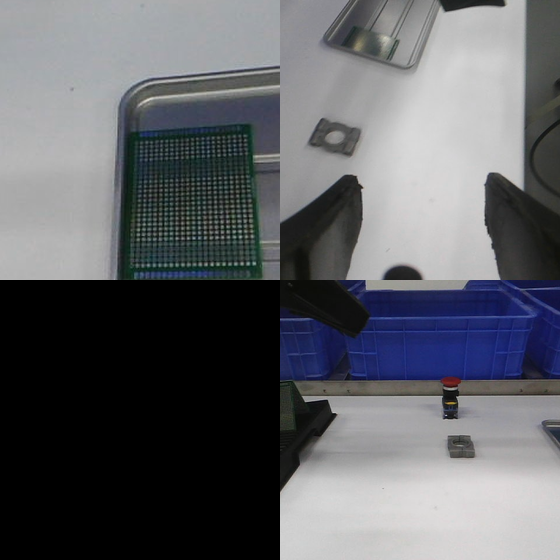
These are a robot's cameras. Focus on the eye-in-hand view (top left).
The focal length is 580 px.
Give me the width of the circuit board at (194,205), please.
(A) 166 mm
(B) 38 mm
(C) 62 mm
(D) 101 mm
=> (C)
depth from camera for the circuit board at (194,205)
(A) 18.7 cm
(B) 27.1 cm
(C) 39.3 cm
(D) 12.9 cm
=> (B)
